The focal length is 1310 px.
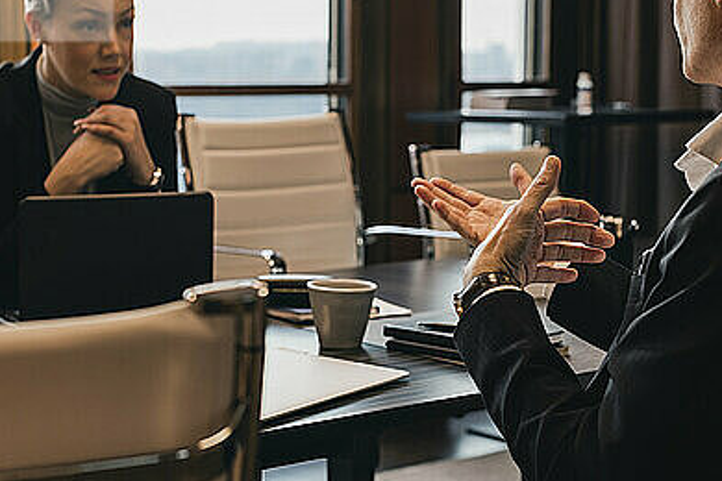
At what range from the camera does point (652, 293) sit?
121 centimetres

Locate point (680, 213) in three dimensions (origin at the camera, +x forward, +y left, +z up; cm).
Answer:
(123, -30, 3)

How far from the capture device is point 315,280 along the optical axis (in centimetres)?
197

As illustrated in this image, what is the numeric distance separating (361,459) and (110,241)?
88 centimetres

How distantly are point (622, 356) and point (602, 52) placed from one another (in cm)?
427

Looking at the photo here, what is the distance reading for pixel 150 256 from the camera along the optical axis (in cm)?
168

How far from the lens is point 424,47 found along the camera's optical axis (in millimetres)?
4884

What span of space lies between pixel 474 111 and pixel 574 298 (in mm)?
2904

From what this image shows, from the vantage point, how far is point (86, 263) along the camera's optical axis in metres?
1.63

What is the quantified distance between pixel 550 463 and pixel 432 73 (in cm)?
376

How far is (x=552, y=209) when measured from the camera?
163 cm

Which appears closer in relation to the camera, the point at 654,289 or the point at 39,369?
the point at 39,369

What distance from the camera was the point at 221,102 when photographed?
14.6ft

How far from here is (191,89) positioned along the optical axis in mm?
4341

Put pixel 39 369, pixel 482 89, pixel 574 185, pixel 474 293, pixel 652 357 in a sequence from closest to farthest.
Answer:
pixel 39 369 → pixel 652 357 → pixel 474 293 → pixel 574 185 → pixel 482 89

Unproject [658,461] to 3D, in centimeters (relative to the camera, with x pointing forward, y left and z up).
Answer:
(116, -26, -20)

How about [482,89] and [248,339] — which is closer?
[248,339]

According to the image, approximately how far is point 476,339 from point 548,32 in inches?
161

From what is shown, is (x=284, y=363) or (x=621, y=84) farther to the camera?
(x=621, y=84)

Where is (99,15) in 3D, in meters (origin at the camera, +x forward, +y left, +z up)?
(2.68, 0.53, 0.45)

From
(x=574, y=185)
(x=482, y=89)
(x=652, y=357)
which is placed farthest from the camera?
(x=482, y=89)

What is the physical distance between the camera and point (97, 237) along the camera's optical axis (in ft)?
5.35

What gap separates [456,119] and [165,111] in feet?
6.15
